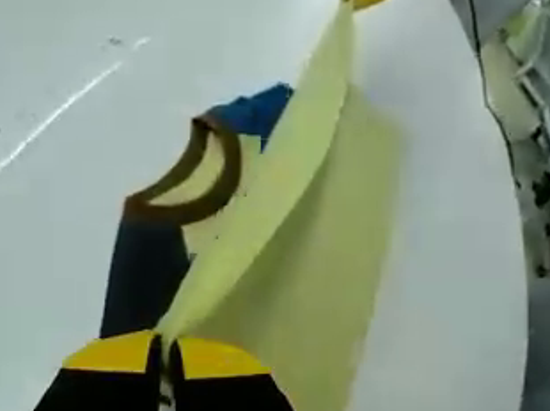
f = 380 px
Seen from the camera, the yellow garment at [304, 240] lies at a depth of 31.9 centimetres.
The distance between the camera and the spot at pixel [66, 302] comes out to 22.7 centimetres.
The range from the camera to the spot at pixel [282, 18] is 56.1 centimetres.
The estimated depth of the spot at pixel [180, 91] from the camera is 38.6 centimetres.
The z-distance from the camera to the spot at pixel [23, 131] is 29.3 centimetres.
